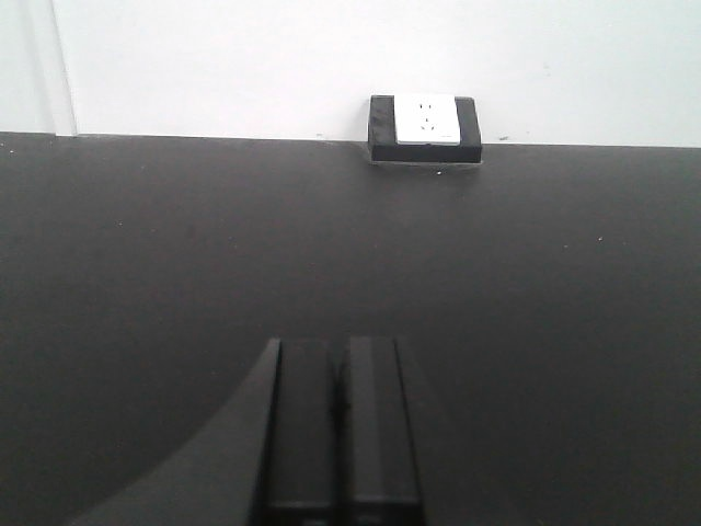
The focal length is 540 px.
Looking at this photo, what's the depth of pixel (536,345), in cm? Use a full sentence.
Pixel (536,345) lies at roughly 39 cm from the camera.
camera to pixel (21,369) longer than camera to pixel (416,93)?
No.
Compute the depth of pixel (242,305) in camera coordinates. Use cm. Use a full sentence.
Along the camera's viewing axis, pixel (242,305) is 42 cm out.
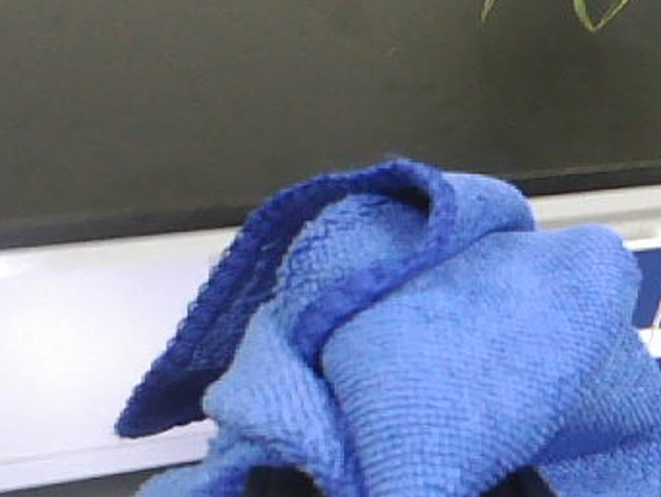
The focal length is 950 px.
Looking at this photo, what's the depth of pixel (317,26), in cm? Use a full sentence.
Pixel (317,26) lies at roughly 90 cm from the camera.
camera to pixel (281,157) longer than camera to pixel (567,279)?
Yes.
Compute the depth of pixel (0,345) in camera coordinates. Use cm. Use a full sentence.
Along the camera's viewing axis, pixel (0,345) is 124 cm out.
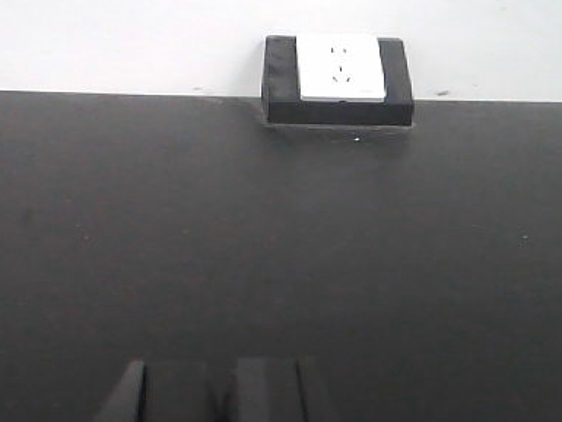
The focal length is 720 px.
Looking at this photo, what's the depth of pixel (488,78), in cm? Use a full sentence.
Pixel (488,78) lies at roughly 82 cm from the camera.
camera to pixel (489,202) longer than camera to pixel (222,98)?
No.
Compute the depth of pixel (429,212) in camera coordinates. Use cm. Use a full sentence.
Along the camera's viewing axis, pixel (429,212) is 57 cm out.
